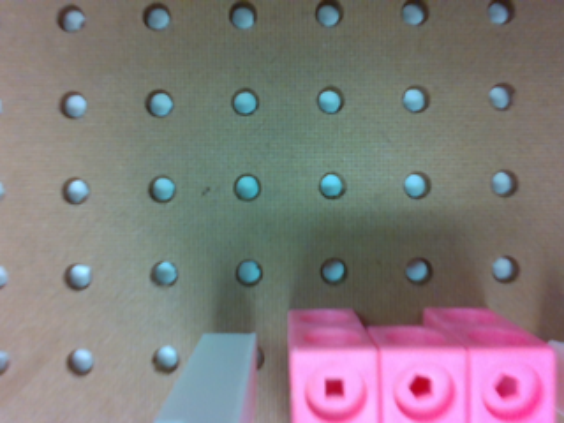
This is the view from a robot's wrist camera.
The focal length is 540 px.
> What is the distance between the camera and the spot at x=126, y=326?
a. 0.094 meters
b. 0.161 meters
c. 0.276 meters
b. 0.161 meters
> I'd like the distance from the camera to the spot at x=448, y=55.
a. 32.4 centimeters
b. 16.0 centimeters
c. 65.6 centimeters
b. 16.0 centimeters
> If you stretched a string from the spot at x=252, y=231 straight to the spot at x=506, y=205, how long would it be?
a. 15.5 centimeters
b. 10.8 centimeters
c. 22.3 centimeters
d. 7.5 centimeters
d. 7.5 centimeters
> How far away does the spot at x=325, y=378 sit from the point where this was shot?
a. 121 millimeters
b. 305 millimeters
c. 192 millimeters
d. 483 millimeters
a. 121 millimeters
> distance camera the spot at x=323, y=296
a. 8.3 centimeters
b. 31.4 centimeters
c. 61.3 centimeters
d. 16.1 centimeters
d. 16.1 centimeters
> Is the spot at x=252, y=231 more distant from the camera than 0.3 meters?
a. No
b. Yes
a. No
